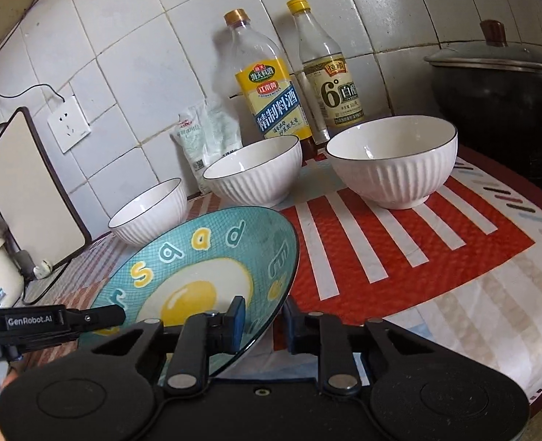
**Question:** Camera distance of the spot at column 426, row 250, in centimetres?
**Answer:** 16.6

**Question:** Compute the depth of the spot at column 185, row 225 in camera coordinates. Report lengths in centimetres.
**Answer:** 27.6

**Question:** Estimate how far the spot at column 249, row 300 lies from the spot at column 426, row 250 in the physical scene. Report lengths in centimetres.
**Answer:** 12.6

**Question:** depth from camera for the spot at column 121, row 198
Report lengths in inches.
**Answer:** 19.7

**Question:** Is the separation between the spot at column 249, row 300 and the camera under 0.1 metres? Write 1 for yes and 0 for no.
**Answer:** 0

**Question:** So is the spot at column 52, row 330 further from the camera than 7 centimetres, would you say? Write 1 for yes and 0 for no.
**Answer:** 1

